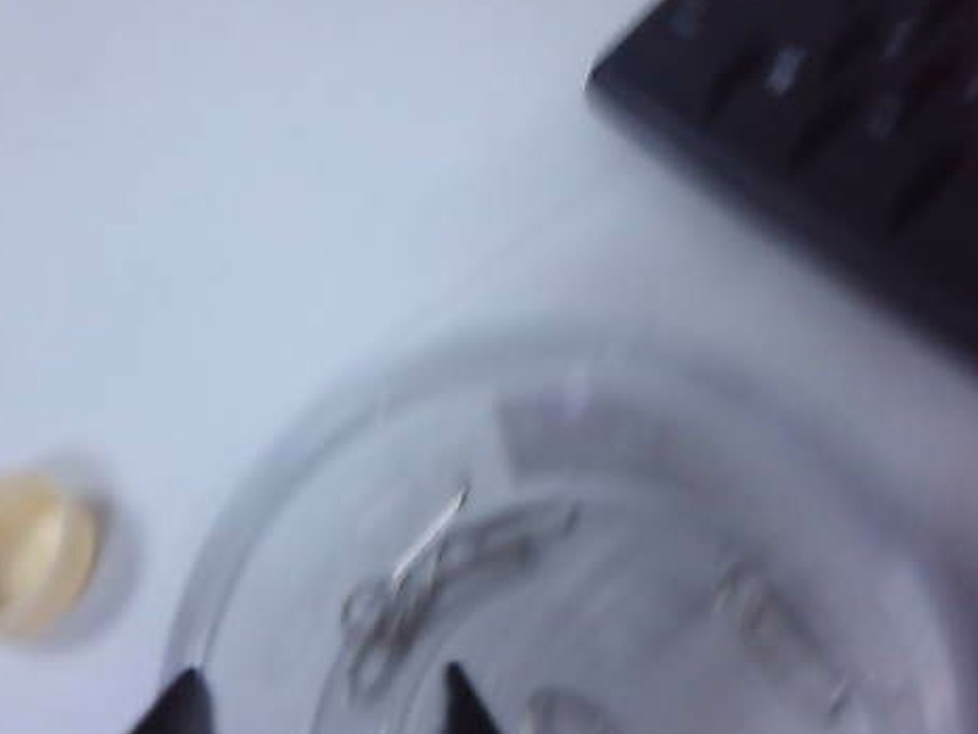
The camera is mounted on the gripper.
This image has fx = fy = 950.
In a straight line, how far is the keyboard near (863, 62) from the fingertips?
180 mm.
